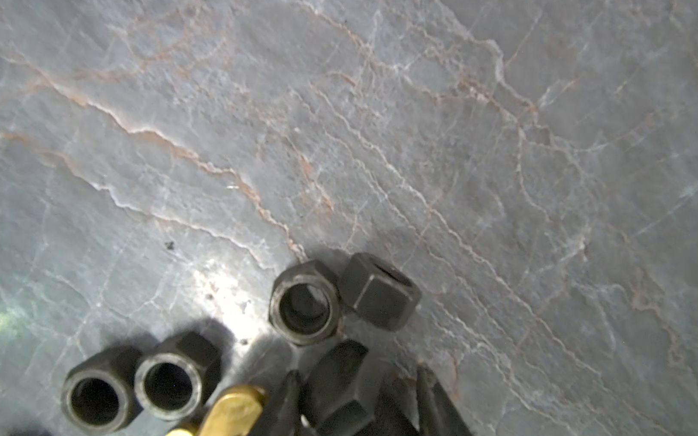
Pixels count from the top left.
What's the camera depth reading for the spot at pixel 260,69? No need to be exact. About 9 cm
How far from the camera would you say the spot at pixel 476,239 is? No need to be exact. About 9 cm
Estimate depth: the spot at pixel 142,6. No need to be exact. About 9 cm
How far from the camera would you say the spot at pixel 158,410 is? No need to be exact. About 9 cm
Give me the depth of the spot at pixel 545,335. No need to be exact. About 10 cm
Measure how far the spot at pixel 158,410 and the spot at pixel 260,69 are from each other. No need to be exact. About 10 cm
